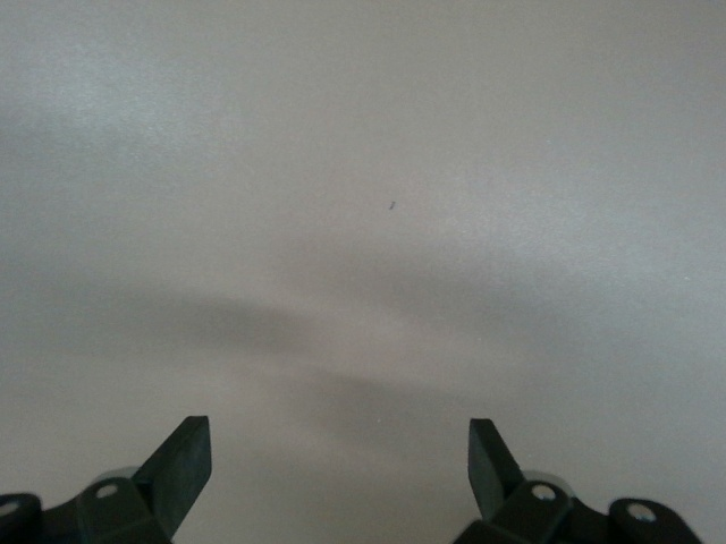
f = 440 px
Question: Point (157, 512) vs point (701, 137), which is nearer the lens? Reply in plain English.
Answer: For point (157, 512) versus point (701, 137), closer to the camera is point (157, 512).

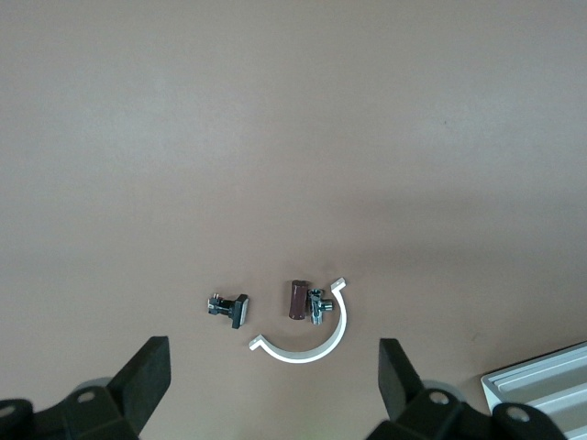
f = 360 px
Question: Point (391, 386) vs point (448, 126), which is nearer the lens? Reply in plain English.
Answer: For point (391, 386) versus point (448, 126), closer to the camera is point (391, 386).

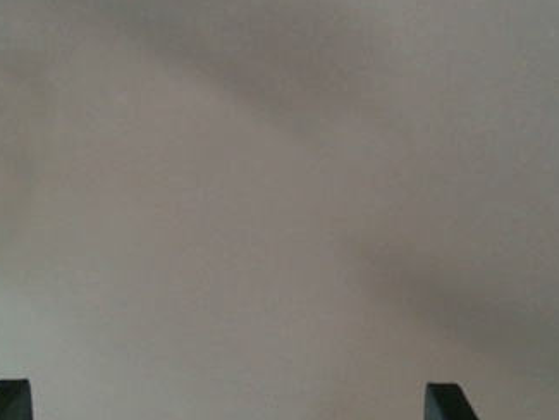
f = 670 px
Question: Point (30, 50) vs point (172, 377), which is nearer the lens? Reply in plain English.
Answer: For point (30, 50) versus point (172, 377), closer to the camera is point (30, 50).

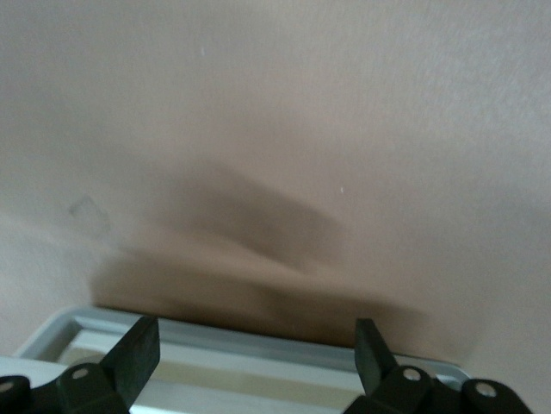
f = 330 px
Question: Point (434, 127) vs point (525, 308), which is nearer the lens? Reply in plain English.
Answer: For point (434, 127) versus point (525, 308), closer to the camera is point (434, 127).

